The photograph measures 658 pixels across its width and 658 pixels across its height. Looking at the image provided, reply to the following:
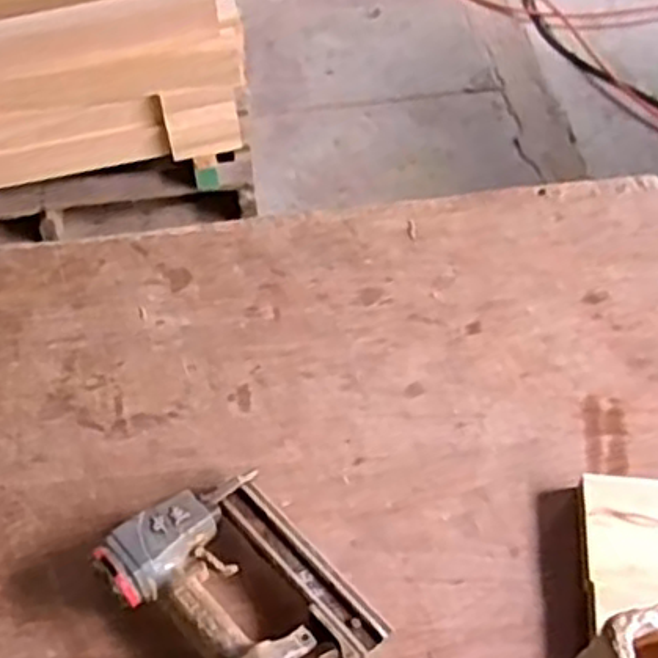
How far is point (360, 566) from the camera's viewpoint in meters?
0.80

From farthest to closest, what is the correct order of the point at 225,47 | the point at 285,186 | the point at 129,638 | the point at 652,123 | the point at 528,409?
the point at 652,123 → the point at 285,186 → the point at 225,47 → the point at 528,409 → the point at 129,638

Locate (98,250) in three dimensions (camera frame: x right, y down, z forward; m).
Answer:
(-0.272, -0.091, 1.032)

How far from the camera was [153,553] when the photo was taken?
74.7cm

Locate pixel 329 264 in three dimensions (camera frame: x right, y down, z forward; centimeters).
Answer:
(-0.3, -7.1, 102.6)

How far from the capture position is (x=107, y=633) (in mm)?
756

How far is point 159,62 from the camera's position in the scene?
1.94m

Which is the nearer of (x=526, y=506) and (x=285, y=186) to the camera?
(x=526, y=506)

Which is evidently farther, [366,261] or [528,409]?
[366,261]

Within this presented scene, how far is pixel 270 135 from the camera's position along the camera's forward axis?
8.187ft

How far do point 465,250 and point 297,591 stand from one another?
46.7 centimetres

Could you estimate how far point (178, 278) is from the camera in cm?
101.2

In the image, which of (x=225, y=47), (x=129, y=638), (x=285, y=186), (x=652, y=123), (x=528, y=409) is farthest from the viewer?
(x=652, y=123)

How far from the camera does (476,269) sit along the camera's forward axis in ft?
3.37

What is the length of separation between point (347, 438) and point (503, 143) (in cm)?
186.7

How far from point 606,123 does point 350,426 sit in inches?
78.20

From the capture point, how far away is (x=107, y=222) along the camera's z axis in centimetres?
222.5

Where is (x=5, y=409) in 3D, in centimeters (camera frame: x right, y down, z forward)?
(-34.1, 8.4, 90.3)

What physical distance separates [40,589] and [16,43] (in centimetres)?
140.2

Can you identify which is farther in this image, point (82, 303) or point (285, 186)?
point (285, 186)

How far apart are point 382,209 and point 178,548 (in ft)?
1.64

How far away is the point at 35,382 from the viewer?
925mm

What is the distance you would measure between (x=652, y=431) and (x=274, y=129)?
5.908 ft
